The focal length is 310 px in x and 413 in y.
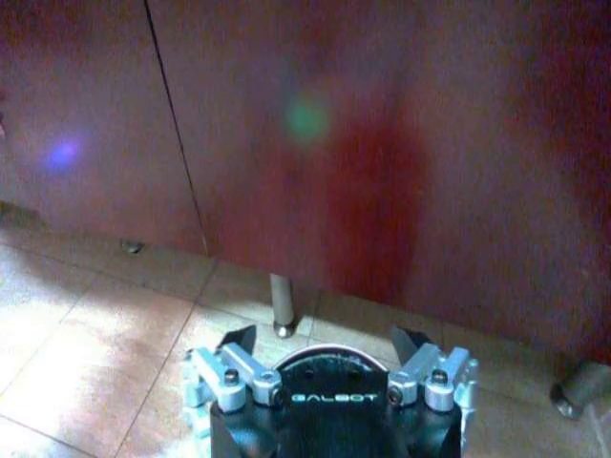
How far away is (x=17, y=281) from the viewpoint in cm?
84.9

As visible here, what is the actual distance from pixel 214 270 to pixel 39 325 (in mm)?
431

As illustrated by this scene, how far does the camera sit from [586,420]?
59.3 cm

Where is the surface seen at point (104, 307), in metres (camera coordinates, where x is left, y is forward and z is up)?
(0.534, 0.802, -0.143)

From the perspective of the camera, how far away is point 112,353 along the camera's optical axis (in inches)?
28.52

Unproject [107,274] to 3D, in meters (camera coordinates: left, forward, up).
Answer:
(0.568, 0.866, -0.083)

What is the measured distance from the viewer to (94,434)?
0.62 metres

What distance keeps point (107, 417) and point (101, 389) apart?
0.06 meters

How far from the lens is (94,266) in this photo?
0.89m

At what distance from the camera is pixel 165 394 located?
26.23 inches

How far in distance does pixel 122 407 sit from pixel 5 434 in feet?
0.71

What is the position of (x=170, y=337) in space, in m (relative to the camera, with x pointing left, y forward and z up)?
(0.337, 0.750, -0.187)

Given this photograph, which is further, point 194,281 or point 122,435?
point 194,281

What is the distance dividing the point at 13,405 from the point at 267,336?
1.777ft

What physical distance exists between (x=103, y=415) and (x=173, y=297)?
0.817 ft

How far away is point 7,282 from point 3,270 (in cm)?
4.9

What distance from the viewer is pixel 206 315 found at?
30.87 inches

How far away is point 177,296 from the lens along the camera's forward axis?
822 mm

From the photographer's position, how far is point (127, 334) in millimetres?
754
